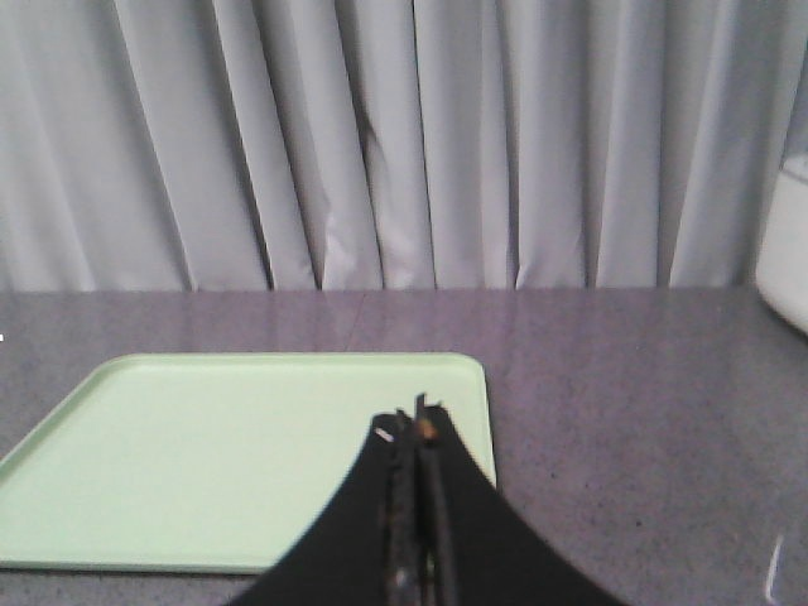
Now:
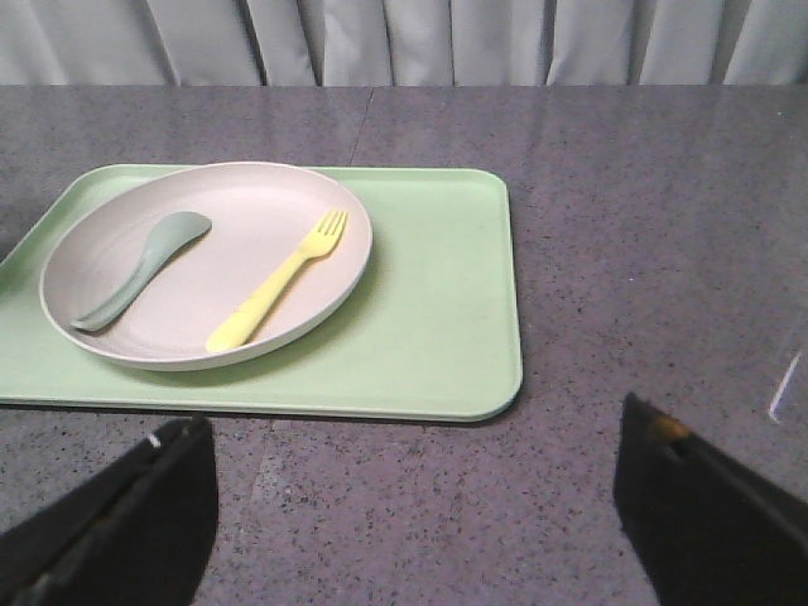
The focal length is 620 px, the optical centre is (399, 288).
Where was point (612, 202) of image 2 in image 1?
[578, 382]
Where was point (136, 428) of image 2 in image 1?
[138, 591]
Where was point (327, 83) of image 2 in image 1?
[326, 288]
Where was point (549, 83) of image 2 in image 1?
[518, 286]
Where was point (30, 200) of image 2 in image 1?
[53, 388]
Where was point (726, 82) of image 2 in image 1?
[671, 285]
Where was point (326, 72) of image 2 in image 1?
[325, 279]
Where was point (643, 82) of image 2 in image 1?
[599, 285]
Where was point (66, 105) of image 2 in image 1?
[93, 308]
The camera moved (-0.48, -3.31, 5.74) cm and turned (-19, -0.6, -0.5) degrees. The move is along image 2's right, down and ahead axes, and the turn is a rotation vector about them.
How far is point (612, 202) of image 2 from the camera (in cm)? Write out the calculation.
Match in image 1: (578, 382)
Lens distortion: small
Without the rotation = (578, 382) rotated by (19, 0.6, 0.5) degrees = (586, 176)
Disparity in x = 586 - 612 = -26 px
Pixels from centre = 586 - 399 = 187 px
Depth = (focal length * move right - pixels from centre * move ahead) / disparity = (620 * (-0.48) - 187 * 5.74) / (-26) = (-297.6 - 1073.38) / (-26) = -1370.98 / (-26) = 52.7 cm
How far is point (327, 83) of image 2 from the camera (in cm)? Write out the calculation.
Match in image 1: (326, 288)
Lens distortion: small
Without the rotation = (326, 288) rotated by (19, 0.6, 0.5) degrees = (330, 74)
Disparity in y = 74 - 83 = -9 px, too small to triangulate
Estimated depth ~ 72.7 cm
